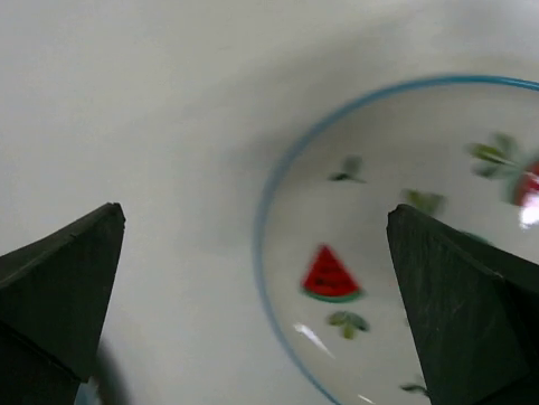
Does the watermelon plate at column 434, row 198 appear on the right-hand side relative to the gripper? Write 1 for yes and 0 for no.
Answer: 1
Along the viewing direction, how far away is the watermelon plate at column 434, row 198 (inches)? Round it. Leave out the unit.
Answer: 8
